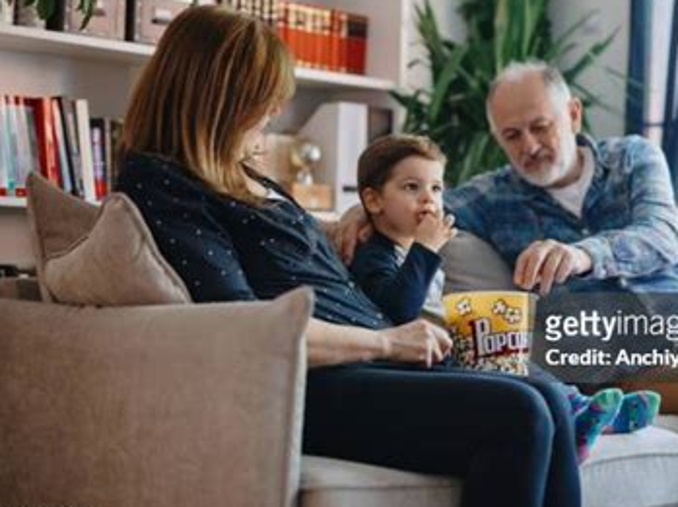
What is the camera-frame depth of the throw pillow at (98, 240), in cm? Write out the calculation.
Opposite edges: (39, 284), (183, 284)
Real size parallel to the image plane ≈ 19.4 cm
Size in pixels = 183 − 39 = 144 px
Focal length ≈ 1420 px
Depth = focal length × real size / size in pixels = 1420 × 19.4 / 144 = 191.3 cm
